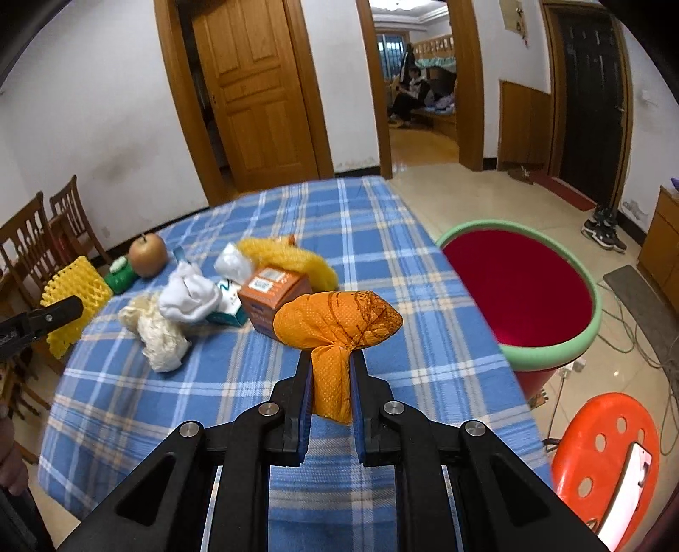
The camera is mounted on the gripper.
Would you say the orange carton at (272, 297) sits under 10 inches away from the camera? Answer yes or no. yes
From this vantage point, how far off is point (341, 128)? 62.2 inches
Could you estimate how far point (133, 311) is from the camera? 8.6 inches
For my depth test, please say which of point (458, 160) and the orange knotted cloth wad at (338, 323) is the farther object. point (458, 160)
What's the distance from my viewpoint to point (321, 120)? 60.0 inches
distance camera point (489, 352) 7.1 inches
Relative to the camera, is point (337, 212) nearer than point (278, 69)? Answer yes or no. yes
